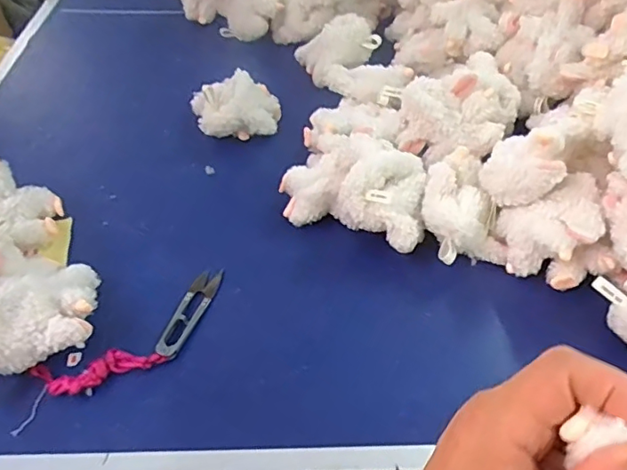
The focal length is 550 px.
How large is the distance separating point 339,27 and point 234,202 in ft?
0.988

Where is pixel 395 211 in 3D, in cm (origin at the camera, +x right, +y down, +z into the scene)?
(7.7, -2.2, 52.0)

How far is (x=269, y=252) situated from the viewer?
1.812ft

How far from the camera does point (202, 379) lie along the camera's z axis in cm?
45.7

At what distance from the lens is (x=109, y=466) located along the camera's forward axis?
414 millimetres

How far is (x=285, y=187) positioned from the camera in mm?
584

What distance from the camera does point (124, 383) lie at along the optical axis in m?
0.459

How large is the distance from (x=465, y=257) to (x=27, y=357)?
39.5 cm

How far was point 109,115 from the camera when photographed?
70.1cm

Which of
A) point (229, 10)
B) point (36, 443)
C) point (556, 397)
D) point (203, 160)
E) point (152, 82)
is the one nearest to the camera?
point (556, 397)

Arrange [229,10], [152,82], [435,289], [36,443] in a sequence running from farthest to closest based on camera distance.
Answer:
[229,10] > [152,82] > [435,289] > [36,443]

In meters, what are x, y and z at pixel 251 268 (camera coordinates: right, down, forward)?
(-0.061, 0.033, 0.541)

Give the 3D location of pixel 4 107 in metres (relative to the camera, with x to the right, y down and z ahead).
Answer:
(-0.397, -0.165, 0.722)

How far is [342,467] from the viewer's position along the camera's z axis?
0.407 meters

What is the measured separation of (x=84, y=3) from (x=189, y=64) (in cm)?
28.0

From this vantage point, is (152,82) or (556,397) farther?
(152,82)

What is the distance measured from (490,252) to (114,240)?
37.8cm

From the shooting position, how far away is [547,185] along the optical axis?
48.4 cm

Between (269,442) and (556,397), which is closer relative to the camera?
(556,397)

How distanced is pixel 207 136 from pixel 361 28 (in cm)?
26.6

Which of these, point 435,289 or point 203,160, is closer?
point 435,289

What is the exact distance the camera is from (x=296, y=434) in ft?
1.435

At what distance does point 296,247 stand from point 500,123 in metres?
0.260
